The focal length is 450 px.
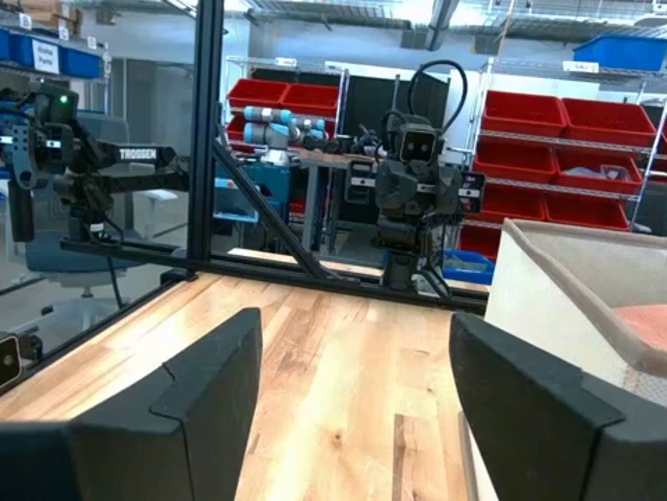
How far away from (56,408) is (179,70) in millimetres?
4779

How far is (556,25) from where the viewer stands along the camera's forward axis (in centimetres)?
440.0

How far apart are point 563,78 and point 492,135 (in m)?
0.76

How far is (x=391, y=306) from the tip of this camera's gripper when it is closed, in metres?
0.64

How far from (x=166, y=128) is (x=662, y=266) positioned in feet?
16.08

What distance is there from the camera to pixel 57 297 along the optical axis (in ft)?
8.80

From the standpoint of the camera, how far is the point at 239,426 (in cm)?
8.6

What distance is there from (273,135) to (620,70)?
2.40 m

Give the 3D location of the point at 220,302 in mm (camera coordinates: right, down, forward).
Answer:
(-173, 80, 679)

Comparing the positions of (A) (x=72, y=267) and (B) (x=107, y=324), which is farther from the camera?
(A) (x=72, y=267)

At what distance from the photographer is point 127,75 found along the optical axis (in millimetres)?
4571

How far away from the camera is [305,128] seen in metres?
2.94

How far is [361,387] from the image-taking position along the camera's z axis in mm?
492

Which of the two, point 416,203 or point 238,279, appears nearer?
point 416,203

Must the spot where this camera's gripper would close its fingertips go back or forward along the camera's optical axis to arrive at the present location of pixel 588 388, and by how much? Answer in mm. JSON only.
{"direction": "back", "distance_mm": 39}

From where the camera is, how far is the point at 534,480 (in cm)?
7.4

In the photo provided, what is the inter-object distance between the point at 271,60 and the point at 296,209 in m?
2.71

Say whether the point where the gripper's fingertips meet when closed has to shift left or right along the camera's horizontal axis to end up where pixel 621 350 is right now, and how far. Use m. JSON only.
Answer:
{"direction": "right", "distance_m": 0.100}

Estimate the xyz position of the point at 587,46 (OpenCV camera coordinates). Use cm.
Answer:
(176.1, -141.6, 318.2)

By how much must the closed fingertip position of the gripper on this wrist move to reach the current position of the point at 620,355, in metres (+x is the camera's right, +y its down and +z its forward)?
(0.099, 0.019, 0.058)

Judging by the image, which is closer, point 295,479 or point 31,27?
point 295,479

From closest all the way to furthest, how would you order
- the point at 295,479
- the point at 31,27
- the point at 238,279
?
the point at 295,479 → the point at 238,279 → the point at 31,27

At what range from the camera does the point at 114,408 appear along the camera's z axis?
0.06 m

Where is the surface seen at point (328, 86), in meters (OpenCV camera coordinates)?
(-0.055, -1.704, 4.698)

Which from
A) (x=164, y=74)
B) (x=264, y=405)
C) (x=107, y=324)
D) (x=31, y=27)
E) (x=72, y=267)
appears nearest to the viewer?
(x=264, y=405)

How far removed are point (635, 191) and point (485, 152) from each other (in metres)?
1.13

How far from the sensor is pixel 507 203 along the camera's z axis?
338.9cm
